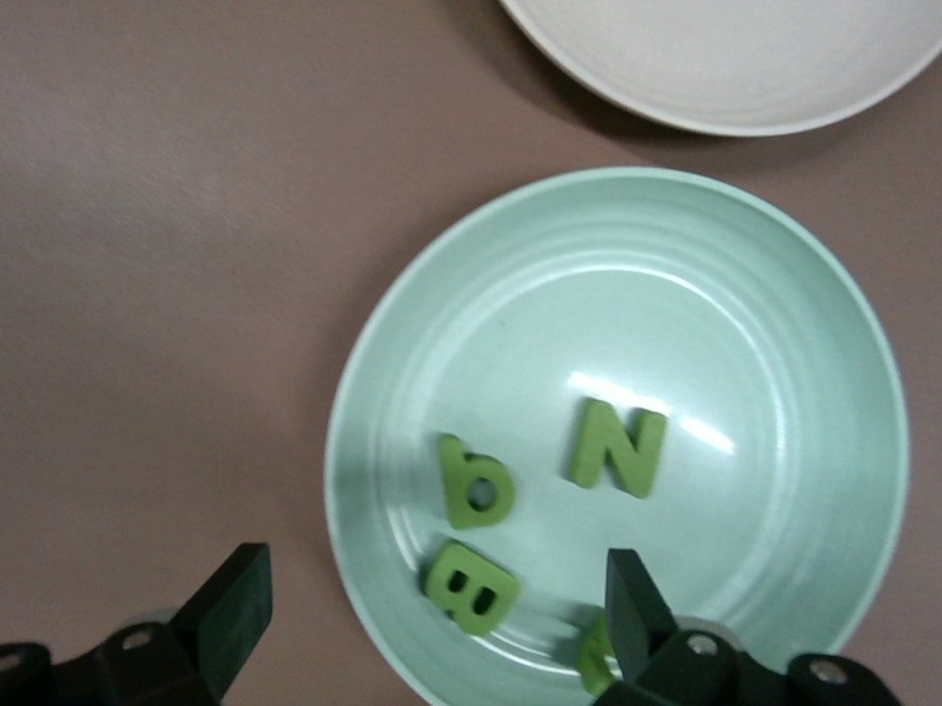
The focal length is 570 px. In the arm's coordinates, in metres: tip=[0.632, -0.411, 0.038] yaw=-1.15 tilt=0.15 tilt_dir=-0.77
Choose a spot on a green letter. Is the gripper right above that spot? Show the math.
Green letter: at (465, 584)
Going straight down, the gripper lands at: (432, 534)
Gap right in the picture ≈ 0.011 m
Gap up in the picture ≈ -0.016 m
Picture right, in the arm's axes = (cos(yaw), sin(yaw)) = (cos(-1.15), sin(-1.15)) = (0.408, -0.913)
Picture up, in the arm's axes = (-sin(yaw), cos(yaw)) = (0.913, 0.408)
Move = gap right × picture right + gap up × picture up = 0.011 × (0.408, -0.913) + (-0.016) × (0.913, 0.408) = (-0.010, -0.017) m
Target = tip + move = (0.632, -0.411) + (-0.010, -0.017) = (0.622, -0.428) m
Length of the move = √((-0.010)² + (-0.017)²) = 0.01972 m
Lined up (within 0.02 m)? 0.01972 < 0.02, so yes
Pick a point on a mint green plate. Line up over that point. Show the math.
Mint green plate: at (658, 290)
Going straight down, the gripper lands at: (432, 534)
Gap right in the picture ≈ 0.084 m
Gap up in the picture ≈ 0.084 m
Picture right, in the arm's axes = (cos(yaw), sin(yaw)) = (cos(-1.15), sin(-1.15)) = (0.408, -0.913)
Picture up, in the arm's axes = (-sin(yaw), cos(yaw)) = (0.913, 0.408)
Move = gap right × picture right + gap up × picture up = 0.084 × (0.408, -0.913) + 0.084 × (0.913, 0.408) = (0.111, -0.042) m
Target = tip + move = (0.632, -0.411) + (0.111, -0.042) = (0.743, -0.453) m
Length of the move = √(0.111² + (-0.042)²) = 0.119 m
Lined up before moving (within 0.02 m)? 0.119 ≥ 0.02, so no
